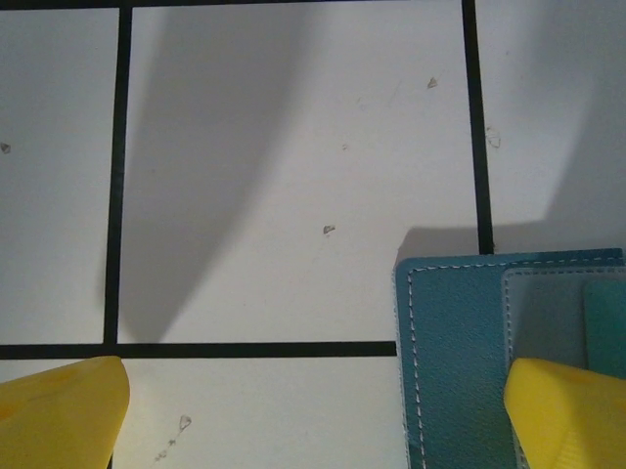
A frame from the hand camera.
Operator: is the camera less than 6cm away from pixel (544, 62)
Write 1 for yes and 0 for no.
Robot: 0
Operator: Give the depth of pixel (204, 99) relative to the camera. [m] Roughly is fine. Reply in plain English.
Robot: The z-distance from the camera to pixel (204, 99) is 0.11m.
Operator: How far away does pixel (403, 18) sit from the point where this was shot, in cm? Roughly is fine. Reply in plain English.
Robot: The range from the camera to pixel (403, 18) is 11cm.
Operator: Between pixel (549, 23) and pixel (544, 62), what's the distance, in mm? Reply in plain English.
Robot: Taking depth into account, pixel (549, 23) and pixel (544, 62) are 12mm apart.
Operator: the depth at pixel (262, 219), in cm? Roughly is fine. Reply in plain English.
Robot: From the lens, pixel (262, 219) is about 10cm away.
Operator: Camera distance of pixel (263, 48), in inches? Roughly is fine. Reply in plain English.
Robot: In this image, the depth of pixel (263, 48) is roughly 4in.
